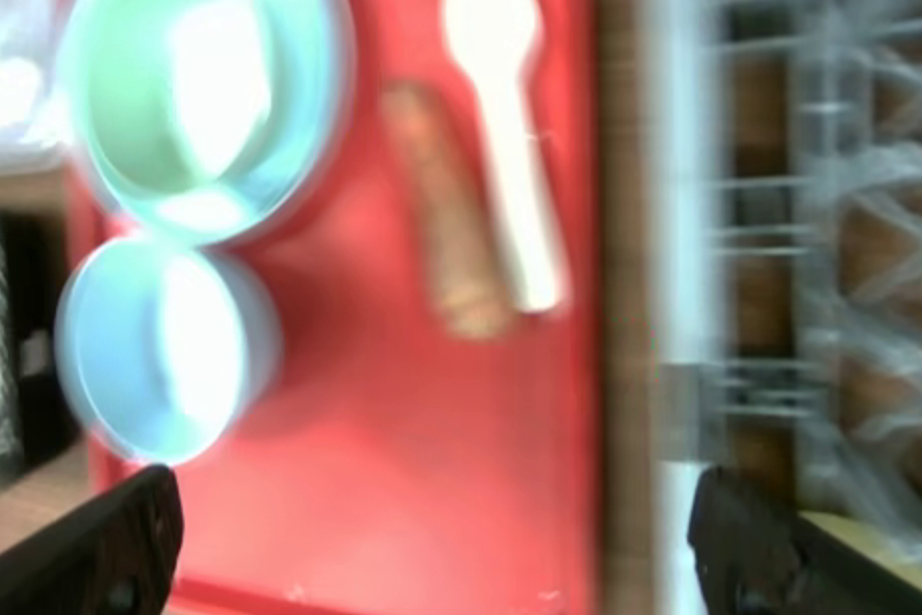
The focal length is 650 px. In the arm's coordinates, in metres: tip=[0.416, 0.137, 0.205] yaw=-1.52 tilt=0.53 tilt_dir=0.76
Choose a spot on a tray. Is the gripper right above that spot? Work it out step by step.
Tray: pixel (400, 463)
Going straight down, the gripper lands at: (606, 324)
Offset right in the picture: about -0.102 m
Offset up in the picture: about -0.078 m
Picture right, in the arm's axes = (cos(yaw), sin(yaw)) = (cos(-1.52), sin(-1.52)) = (0.051, -0.999)
Picture up, in the arm's axes = (-sin(yaw), cos(yaw)) = (0.999, 0.051)
Move = offset right * picture right + offset up * picture up = -0.102 * (0.051, -0.999) + (-0.078) * (0.999, 0.051) = (-0.083, 0.098) m
New position = tip + move = (0.416, 0.137) + (-0.083, 0.098) = (0.333, 0.235) m
Length of the move = sqrt((-0.083)^2 + 0.098^2) = 0.128 m
Lined up (within 0.02 m)? 0.128 >= 0.02, so no
